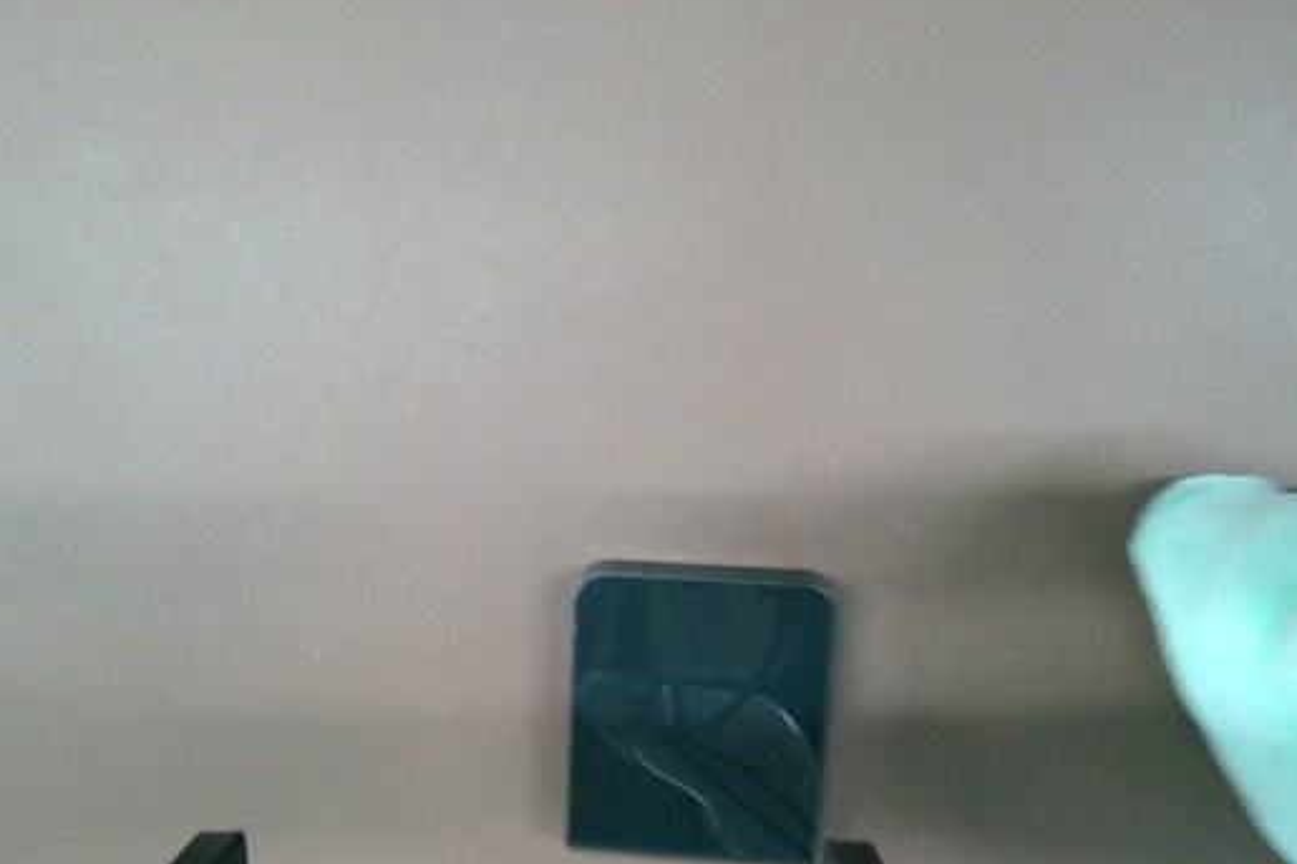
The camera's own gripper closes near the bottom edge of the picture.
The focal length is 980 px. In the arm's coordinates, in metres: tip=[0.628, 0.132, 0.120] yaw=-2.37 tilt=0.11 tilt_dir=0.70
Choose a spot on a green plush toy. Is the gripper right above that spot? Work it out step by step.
Green plush toy: pixel (1283, 678)
Spot straight below the gripper: (611, 675)
Error right in the picture ≈ 0.138 m
Error up in the picture ≈ 0.022 m
Picture right, in the arm's axes = (cos(yaw), sin(yaw)) = (cos(-2.37), sin(-2.37)) = (-0.717, -0.697)
Picture up, in the arm's axes = (-sin(yaw), cos(yaw)) = (0.697, -0.717)
Move = error right · picture right + error up · picture up = 0.138 · (-0.717, -0.697) + 0.022 · (0.697, -0.717) = (-0.084, -0.112) m
Target = tip + move = (0.628, 0.132) + (-0.084, -0.112) = (0.544, 0.020) m
Length of the move = √((-0.084)² + (-0.112)²) = 0.140 m
Lined up (within 0.02 m)? 0.140 ≥ 0.02, so no
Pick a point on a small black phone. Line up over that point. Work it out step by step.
Small black phone: pixel (698, 709)
Spot straight below the gripper: (611, 675)
Error right in the picture ≈ 0.024 m
Error up in the picture ≈ -0.010 m
Picture right, in the arm's axes = (cos(yaw), sin(yaw)) = (cos(-2.37), sin(-2.37)) = (-0.717, -0.697)
Picture up, in the arm's axes = (-sin(yaw), cos(yaw)) = (0.697, -0.717)
Move = error right · picture right + error up · picture up = 0.024 · (-0.717, -0.697) + (-0.010) · (0.697, -0.717) = (-0.024, -0.010) m
Target = tip + move = (0.628, 0.132) + (-0.024, -0.010) = (0.604, 0.122) m
Length of the move = √((-0.024)² + (-0.010)²) = 0.026 m
Already lined up (within 0.02 m)? 0.026 ≥ 0.02, so no
